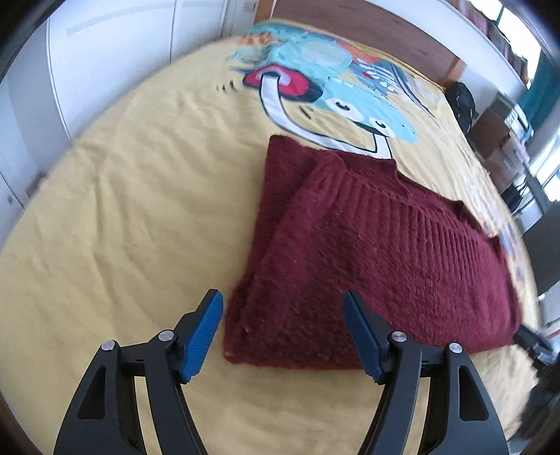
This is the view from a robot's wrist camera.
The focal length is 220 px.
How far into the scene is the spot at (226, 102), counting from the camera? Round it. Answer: It's about 32 centimetres away.
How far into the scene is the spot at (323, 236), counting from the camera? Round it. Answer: It's about 17 centimetres away.
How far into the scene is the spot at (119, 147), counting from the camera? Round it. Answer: It's about 22 centimetres away.
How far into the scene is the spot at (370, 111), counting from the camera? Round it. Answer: It's about 44 centimetres away.
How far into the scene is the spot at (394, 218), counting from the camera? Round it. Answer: It's about 21 centimetres away.
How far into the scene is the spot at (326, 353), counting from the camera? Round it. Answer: It's about 14 centimetres away.
